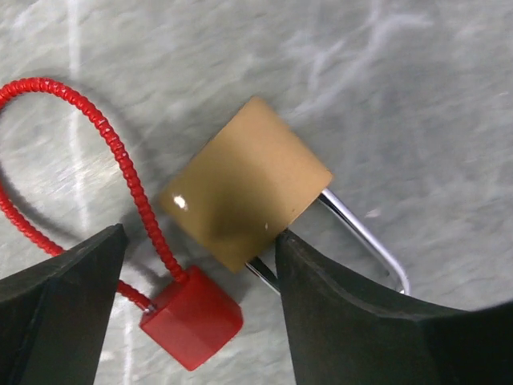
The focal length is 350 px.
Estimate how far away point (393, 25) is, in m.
0.134
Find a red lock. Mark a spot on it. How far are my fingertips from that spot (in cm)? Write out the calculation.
Where the fingertips would meet: at (196, 234), depth: about 14.9 cm
Red lock: at (195, 321), depth: about 14.1 cm
Forward = object depth - fingertip depth = 14.1 - 14.9 = -0.8 cm
Right of the fingertips: about 0.0 cm
Down from the fingertips: about 3.4 cm
Distance = sqrt(forward^2 + right^2 + down^2) = sqrt((-0.8)^2 + 0.0^2 + 3.4^2) = 3.5 cm
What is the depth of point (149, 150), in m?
0.146
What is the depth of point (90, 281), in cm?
11.0
